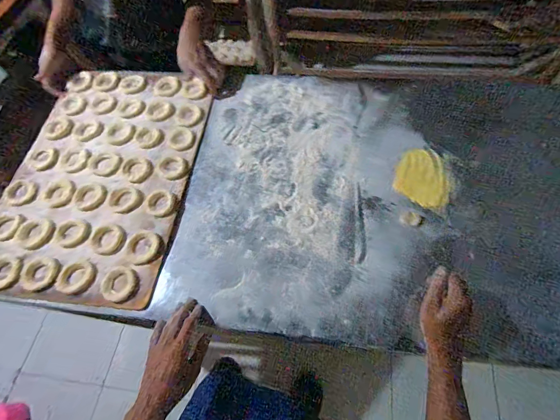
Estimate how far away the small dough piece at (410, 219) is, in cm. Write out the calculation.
Edge pixels: (400, 216), (422, 221)
Real size: about 4.5 cm
Size in the image = sqrt((422 - 400)^2 + (221 - 216)^2) = 23 px
Focal length: about 310 px
Depth = focal length * real size / size in the image = 310 * 4.5 / 23 = 60.7 cm
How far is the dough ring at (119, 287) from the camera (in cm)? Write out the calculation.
Edge pixels: (100, 285), (139, 285)
Real size: about 7.2 cm
Size in the image = 139 - 100 = 39 px
Depth = focal length * real size / size in the image = 310 * 7.2 / 39 = 57.2 cm
